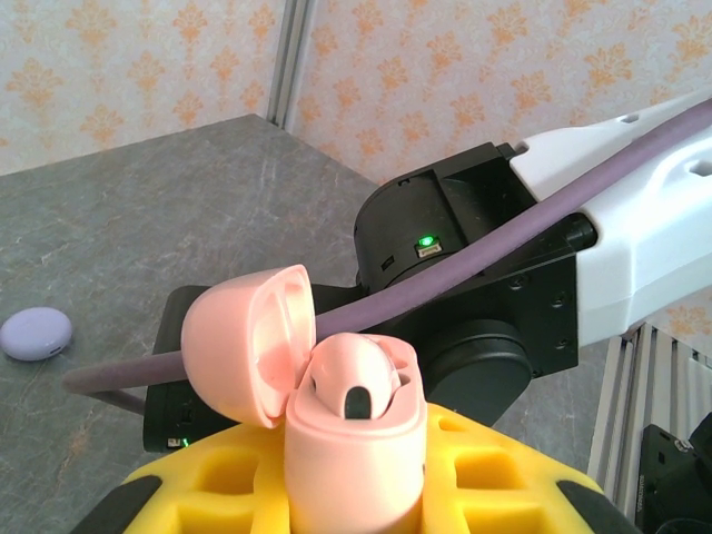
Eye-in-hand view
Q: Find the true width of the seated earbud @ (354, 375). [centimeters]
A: 1.3 centimeters
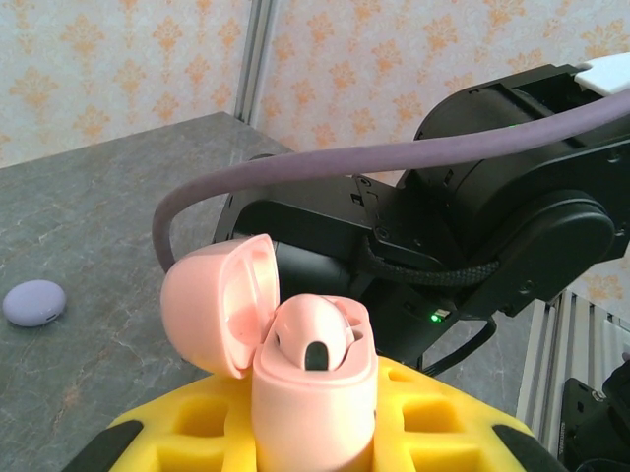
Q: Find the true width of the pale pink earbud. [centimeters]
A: 1.3 centimeters
